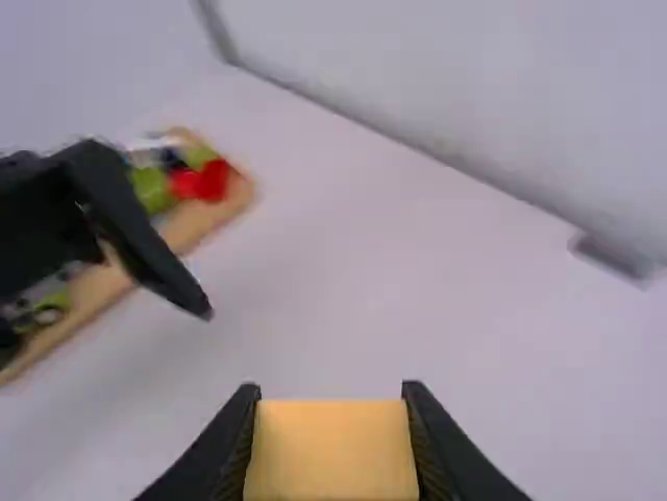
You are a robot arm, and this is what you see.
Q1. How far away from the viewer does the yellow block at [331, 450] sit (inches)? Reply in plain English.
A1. Roughly 3.1 inches from the viewpoint.

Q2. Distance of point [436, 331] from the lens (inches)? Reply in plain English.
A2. It's about 14.0 inches away.

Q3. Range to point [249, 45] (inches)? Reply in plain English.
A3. I'd say 29.1 inches.

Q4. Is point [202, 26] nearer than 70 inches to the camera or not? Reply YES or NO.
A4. YES

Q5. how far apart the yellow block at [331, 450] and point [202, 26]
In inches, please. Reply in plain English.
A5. Looks like 33.3 inches.

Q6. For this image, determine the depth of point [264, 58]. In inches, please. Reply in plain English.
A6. Point [264, 58] sits about 28.5 inches away.

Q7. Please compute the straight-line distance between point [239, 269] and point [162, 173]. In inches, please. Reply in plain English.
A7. Straight line: 7.3 inches.

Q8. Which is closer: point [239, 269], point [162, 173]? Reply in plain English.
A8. Point [239, 269], it seems.

